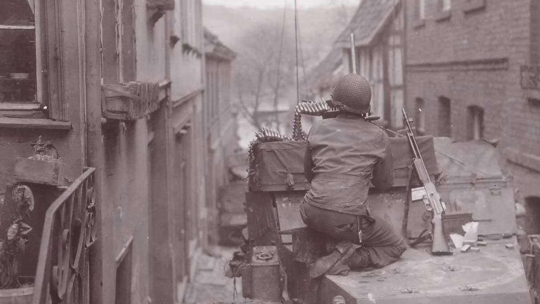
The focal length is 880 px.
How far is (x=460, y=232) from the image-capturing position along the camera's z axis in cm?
712

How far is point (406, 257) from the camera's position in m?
6.66

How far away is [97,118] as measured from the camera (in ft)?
20.5

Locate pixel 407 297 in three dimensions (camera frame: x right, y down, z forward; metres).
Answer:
(0.84, 0.90, 5.39)

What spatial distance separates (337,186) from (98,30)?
84.1 inches

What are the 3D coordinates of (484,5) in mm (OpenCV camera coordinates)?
(3434, -2347, 14003)

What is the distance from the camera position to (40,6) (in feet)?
20.2

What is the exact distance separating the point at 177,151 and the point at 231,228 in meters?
6.13

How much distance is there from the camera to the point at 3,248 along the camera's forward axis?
17.5 feet

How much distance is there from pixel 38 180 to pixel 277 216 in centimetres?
258

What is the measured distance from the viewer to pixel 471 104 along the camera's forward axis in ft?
48.8

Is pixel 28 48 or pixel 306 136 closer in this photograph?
pixel 28 48

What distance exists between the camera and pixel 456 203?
25.9 feet

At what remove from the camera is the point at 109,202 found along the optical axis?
25.0ft

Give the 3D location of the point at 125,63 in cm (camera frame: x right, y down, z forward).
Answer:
(-141, -86, 874)

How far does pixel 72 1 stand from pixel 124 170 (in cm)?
273

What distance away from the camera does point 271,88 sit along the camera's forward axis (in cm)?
5580

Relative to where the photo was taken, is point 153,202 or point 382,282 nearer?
point 382,282

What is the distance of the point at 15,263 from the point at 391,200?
3.36 m

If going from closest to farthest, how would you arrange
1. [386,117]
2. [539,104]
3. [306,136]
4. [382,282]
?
[382,282]
[306,136]
[539,104]
[386,117]

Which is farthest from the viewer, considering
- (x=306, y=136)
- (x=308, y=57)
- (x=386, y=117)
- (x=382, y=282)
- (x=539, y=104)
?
(x=308, y=57)

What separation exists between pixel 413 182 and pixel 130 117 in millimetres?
2541

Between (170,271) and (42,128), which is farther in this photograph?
(170,271)
